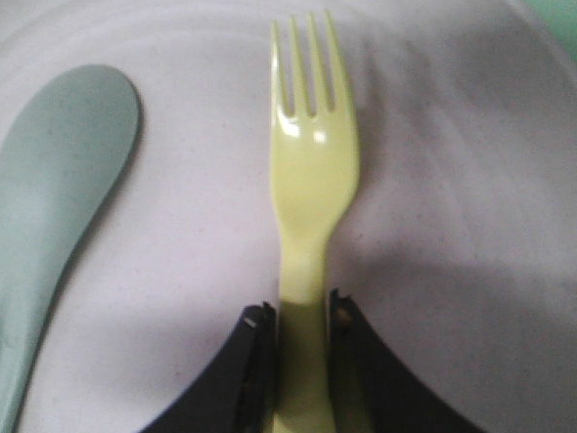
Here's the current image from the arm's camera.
### At what distance from the camera does the point at [359, 381] appear, in cm? Answer in JSON.
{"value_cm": 7.9}

### Distance of the point at [342, 20] from the lens, in cm? Answer in JSON.
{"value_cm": 13.7}

### What distance separates the point at [11, 411] from the camera, in cm? Answer in JSON.
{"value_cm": 14.3}

### What's the length of the vector from the point at [366, 9] to the point at [30, 11], in cm? Answer in JSON.
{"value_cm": 10.1}

### Could you estimate how far the point at [0, 265] is from the camera, in cm? Answer in JSON.
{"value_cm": 14.2}

### What is the Euclidean distance between the point at [318, 427] and the point at [11, 411], in cm? Answer in JSON.
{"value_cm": 9.3}

